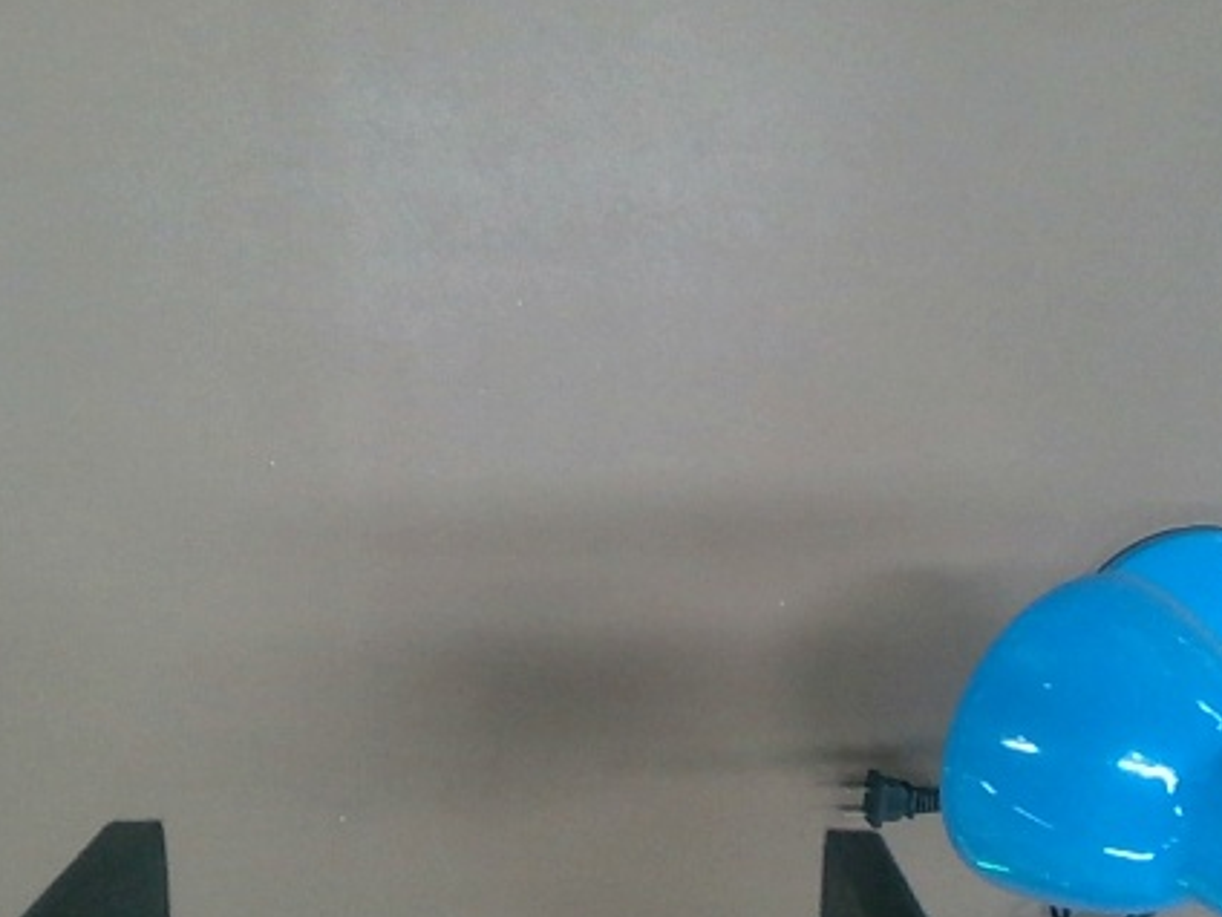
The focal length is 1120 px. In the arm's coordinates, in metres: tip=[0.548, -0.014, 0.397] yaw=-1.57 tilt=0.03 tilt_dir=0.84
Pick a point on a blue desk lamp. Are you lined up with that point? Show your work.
Blue desk lamp: pixel (1128, 768)
Going straight down, the gripper lands at: (572, 492)
Error right in the picture ≈ 0.173 m
Error up in the picture ≈ -0.055 m
Picture right, in the arm's axes = (cos(yaw), sin(yaw)) = (cos(-1.57), sin(-1.57)) = (0.001, -1.000)
Picture up, in the arm's axes = (-sin(yaw), cos(yaw)) = (1.000, 0.001)
Move = error right × picture right + error up × picture up = 0.173 × (0.001, -1.000) + (-0.055) × (1.000, 0.001) = (-0.055, -0.173) m
New position = tip + move = (0.548, -0.014) + (-0.055, -0.173) = (0.493, -0.187) m
Length of the move = √((-0.055)² + (-0.173)²) = 0.182 m
Lined up (within 0.02 m)? 0.182 ≥ 0.02, so no
